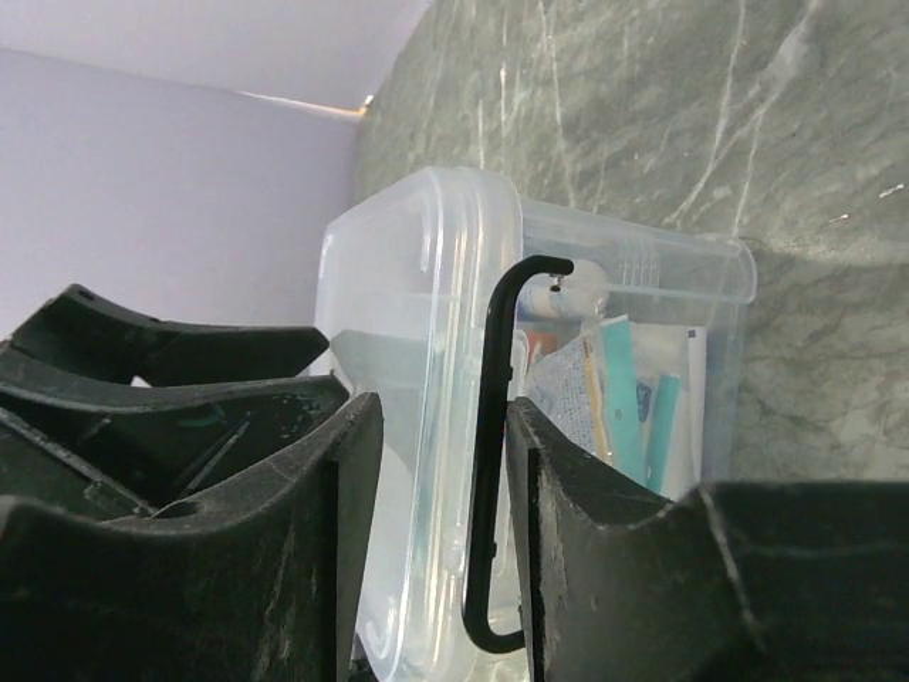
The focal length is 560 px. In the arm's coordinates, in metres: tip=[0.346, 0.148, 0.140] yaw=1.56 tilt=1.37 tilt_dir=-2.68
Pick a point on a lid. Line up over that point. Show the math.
Lid: pixel (415, 262)
Going straight down, the gripper lands at: (787, 410)
Offset right in the image: about -0.033 m
Offset up in the image: about 0.048 m
Image right, in the arm's axes = (cos(yaw), sin(yaw)) = (cos(1.56), sin(1.56)) = (0.011, 1.000)
Image up, in the arm's axes = (-sin(yaw), cos(yaw)) = (-1.000, 0.011)
Move = offset right * image right + offset up * image up = -0.033 * (0.011, 1.000) + 0.048 * (-1.000, 0.011) = (-0.048, -0.032) m
Goal = tip + move = (0.346, 0.148) + (-0.048, -0.032) = (0.298, 0.116) m
Distance to move = sqrt((-0.048)^2 + (-0.032)^2) = 0.058 m
Already lined up (within 0.02 m)? 0.058 >= 0.02, so no
